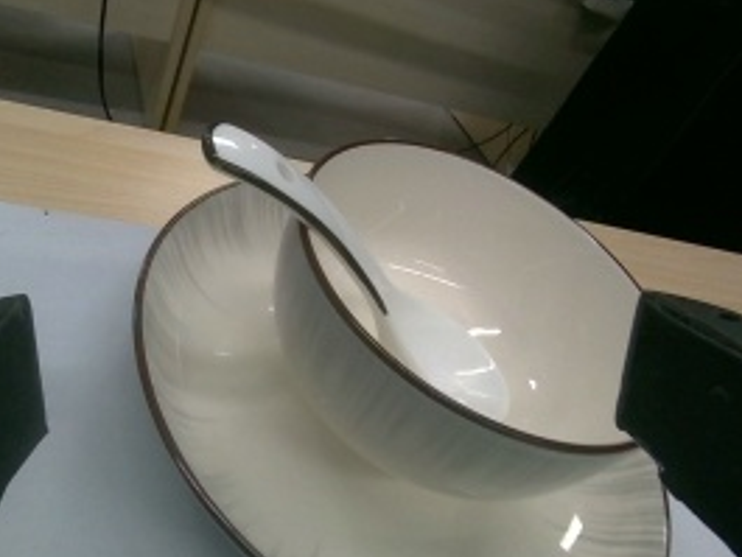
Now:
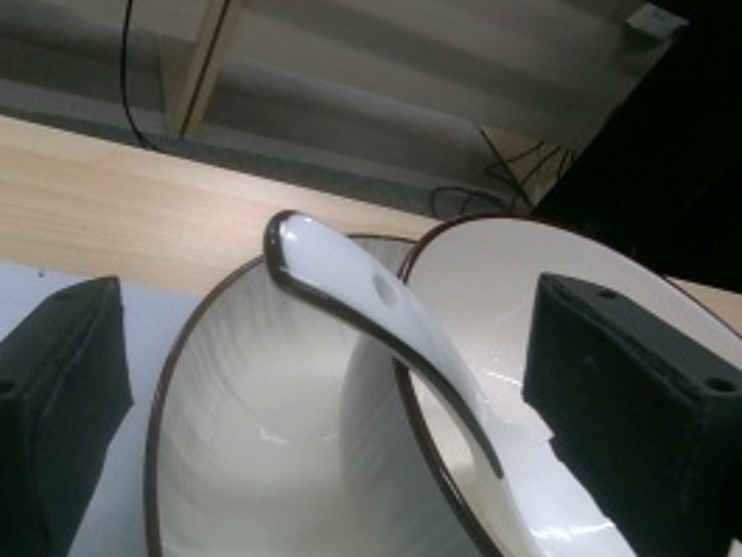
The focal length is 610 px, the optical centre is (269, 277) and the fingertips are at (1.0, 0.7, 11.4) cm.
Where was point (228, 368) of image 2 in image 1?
[195, 269]
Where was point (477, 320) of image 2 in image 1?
[379, 220]
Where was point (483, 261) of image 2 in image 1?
[378, 174]
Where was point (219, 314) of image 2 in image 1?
[186, 226]
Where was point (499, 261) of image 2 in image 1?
[391, 175]
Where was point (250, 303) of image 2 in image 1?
[210, 220]
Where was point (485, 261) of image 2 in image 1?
[380, 174]
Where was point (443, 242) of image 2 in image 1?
[345, 157]
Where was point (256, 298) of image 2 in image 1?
[215, 216]
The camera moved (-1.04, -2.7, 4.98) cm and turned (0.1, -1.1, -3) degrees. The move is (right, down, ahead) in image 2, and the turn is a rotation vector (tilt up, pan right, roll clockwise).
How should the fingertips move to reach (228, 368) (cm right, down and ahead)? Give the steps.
In image 1: (195, 269)
Lens distortion: small
With the camera's turn undone = (195, 269) rotated by (-0.1, 1.1, 3) degrees = (207, 267)
Parallax in y = 267 - 368 = -101 px
Pixels from centre = 267 - 277 = -10 px
Depth = (focal length * move down - pixels from centre * move ahead) / parallax = (610 * (-2.7) - (-10) * 4.98) / (-101) = (-1647 - (-49.8)) / (-101) = -1597.2 / (-101) = 15.8 cm
Right of the camera = (x - centre x) * depth / focal length = (228 - 269) * 15.8 / 610 = -1.1 cm
Down from the camera = (y - centre y) * depth / focal length = (368 - 277) * 15.8 / 610 = 2.4 cm
Offset = (right, down, depth) - fingertips = (-1.1, 2.4, 15.8) - (1.0, 0.7, 11.4) = (-2.1, 1.7, 4.4) cm
Would closing now pinch that exact spot? no
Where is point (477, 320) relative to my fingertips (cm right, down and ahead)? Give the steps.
In image 1: (379, 220)
Lens distortion: small
With the camera's turn undone = (379, 220) rotated by (-0.1, 1.1, 3) degrees = (394, 227)
Parallax in y = 227 - 320 = -93 px
Pixels from centre = 227 - 277 = -50 px
Depth = (focal length * move down - pixels from centre * move ahead) / parallax = (610 * (-2.7) - (-50) * 4.98) / (-93) = (-1647 - (-249)) / (-93) = -1398 / (-93) = 15.0 cm
Right of the camera = (x - centre x) * depth / focal length = (477 - 269) * 15.0 / 610 = 5.1 cm
Down from the camera = (y - centre y) * depth / focal length = (320 - 277) * 15.0 / 610 = 1.1 cm
Offset = (right, down, depth) - fingertips = (5.1, 1.1, 15.0) - (1.0, 0.7, 11.4) = (4.1, 0.4, 3.6) cm
Would closing now pinch that exact spot? no
